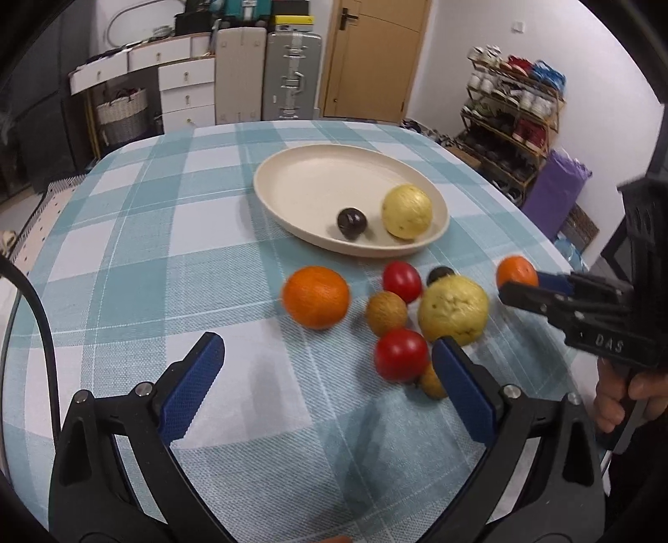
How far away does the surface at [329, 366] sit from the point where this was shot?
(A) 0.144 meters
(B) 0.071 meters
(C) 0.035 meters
(A)
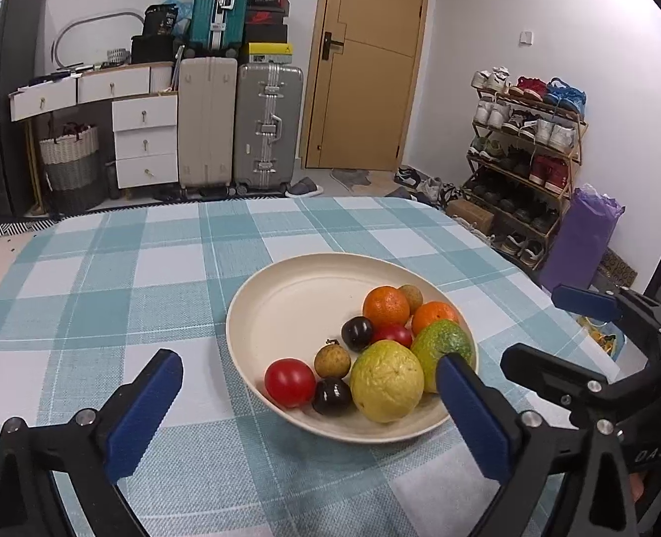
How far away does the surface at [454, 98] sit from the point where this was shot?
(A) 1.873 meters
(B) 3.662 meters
(A)
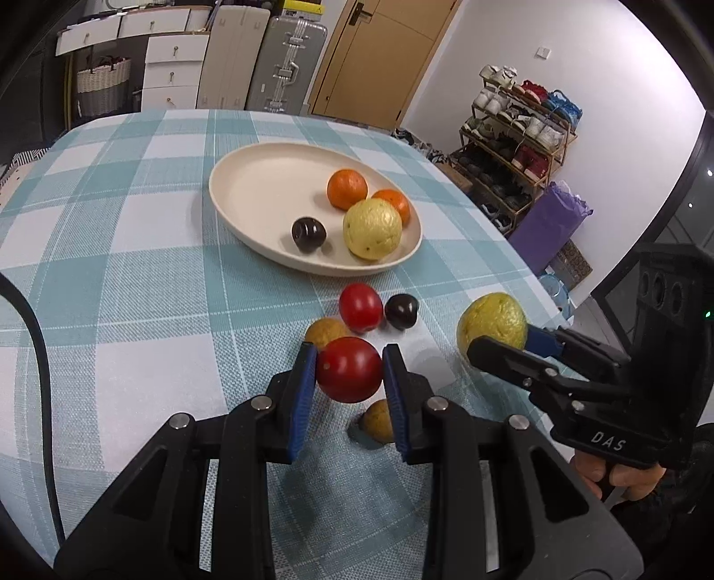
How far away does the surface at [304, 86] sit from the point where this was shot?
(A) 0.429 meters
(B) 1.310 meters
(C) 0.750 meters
(B)
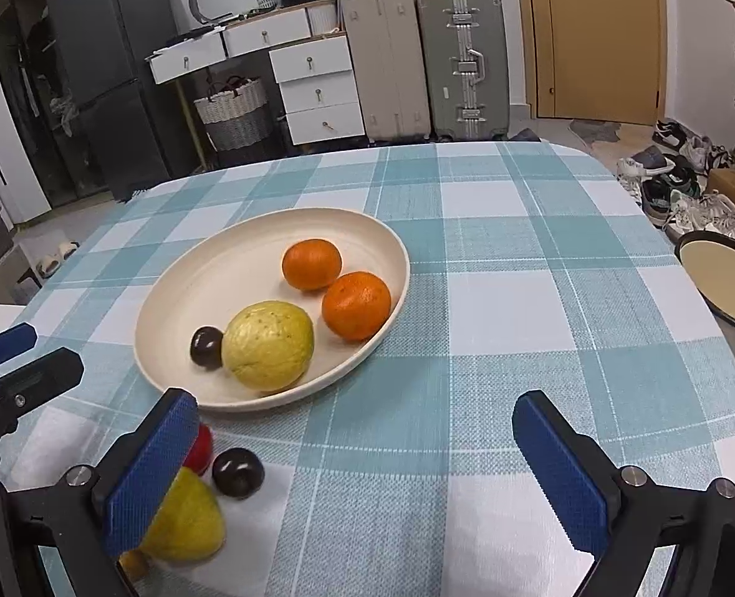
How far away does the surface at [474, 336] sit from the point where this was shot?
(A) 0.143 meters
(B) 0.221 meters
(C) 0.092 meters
(B)
